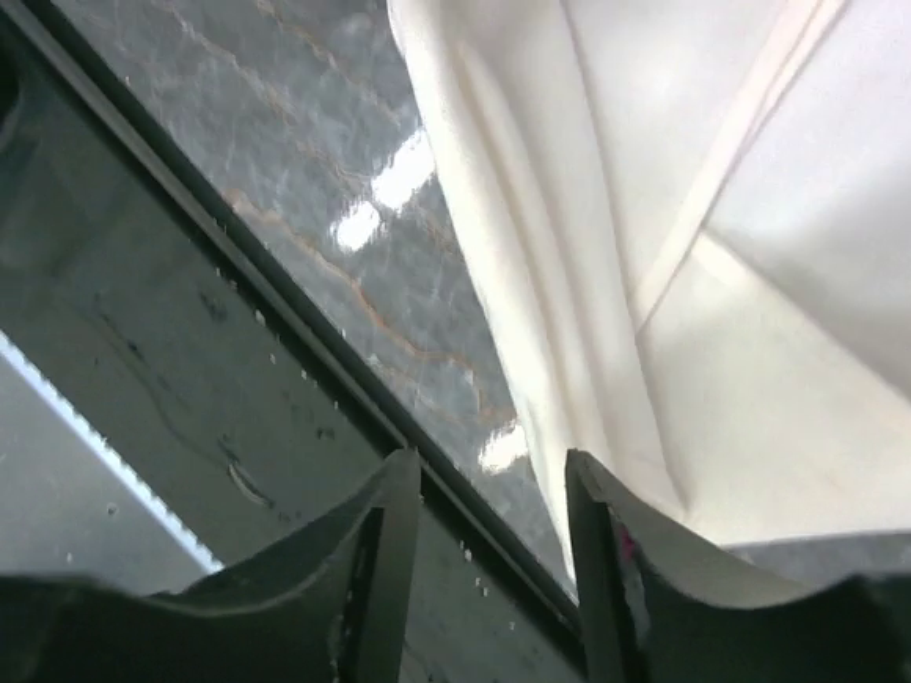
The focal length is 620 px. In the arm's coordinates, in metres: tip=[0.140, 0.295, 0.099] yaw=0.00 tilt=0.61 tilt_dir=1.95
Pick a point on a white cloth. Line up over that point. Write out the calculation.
White cloth: at (728, 208)
Going straight down, the gripper lands at: (548, 372)
Gap right in the picture ≈ 0.056 m
Gap up in the picture ≈ 0.058 m
Picture right, in the arm's axes = (cos(yaw), sin(yaw)) = (cos(0.00), sin(0.00)) = (1.000, 0.000)
Picture up, in the arm's axes = (-sin(yaw), cos(yaw)) = (0.000, 1.000)
Move = gap right × picture right + gap up × picture up = 0.056 × (1.000, 0.000) + 0.058 × (0.000, 1.000) = (0.056, 0.058) m
New position = tip + move = (0.140, 0.295) + (0.056, 0.058) = (0.196, 0.353) m
Length of the move = √(0.056² + 0.058²) = 0.081 m
Lined up before the move (within 0.02 m)? 0.081 ≥ 0.02, so no
